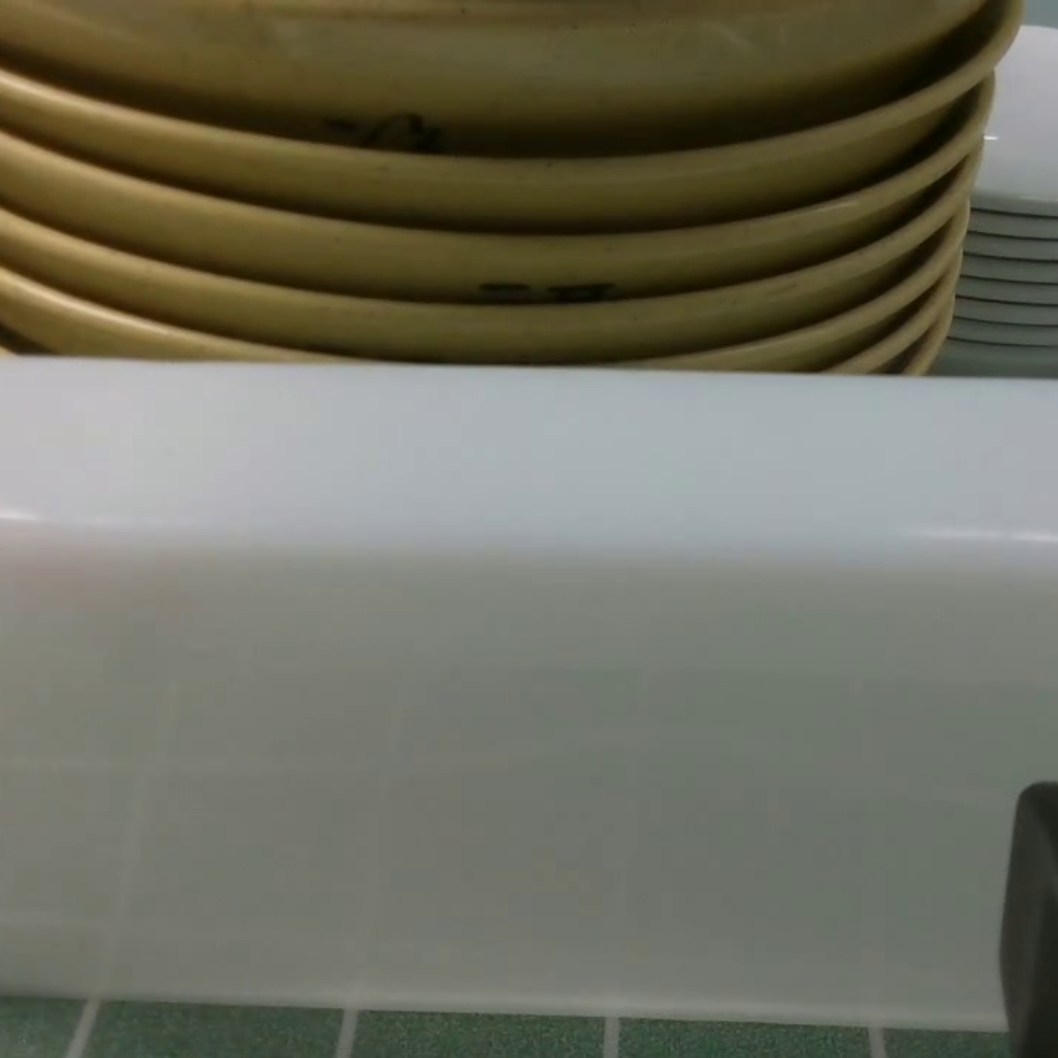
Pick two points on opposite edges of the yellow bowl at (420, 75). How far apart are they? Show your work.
Actual size: about 12.7 cm
Edges: (55, 77), (916, 77)
Apparent size = 916 - 55 = 861 px
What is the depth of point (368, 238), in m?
0.181
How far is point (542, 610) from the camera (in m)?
0.130
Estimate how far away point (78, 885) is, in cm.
20.8
